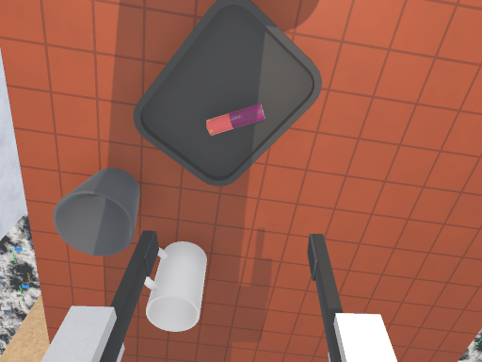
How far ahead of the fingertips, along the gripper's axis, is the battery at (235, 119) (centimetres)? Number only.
24.1
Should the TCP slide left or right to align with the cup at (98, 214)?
left
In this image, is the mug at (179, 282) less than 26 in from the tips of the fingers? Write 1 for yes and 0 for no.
1
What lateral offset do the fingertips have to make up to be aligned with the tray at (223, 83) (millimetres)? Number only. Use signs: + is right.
-25
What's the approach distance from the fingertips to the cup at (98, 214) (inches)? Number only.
9.2
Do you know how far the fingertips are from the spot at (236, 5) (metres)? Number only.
0.274
